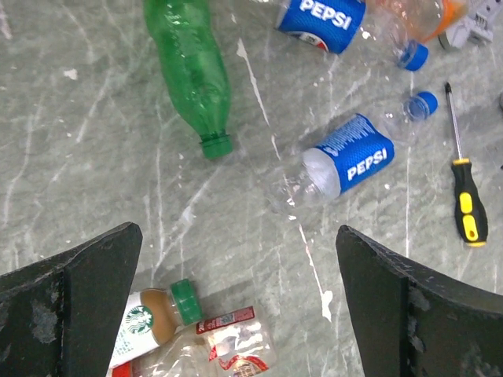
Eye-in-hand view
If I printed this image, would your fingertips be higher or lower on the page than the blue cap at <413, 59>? lower
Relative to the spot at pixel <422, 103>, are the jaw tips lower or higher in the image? lower
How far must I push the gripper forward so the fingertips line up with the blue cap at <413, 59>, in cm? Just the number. 28
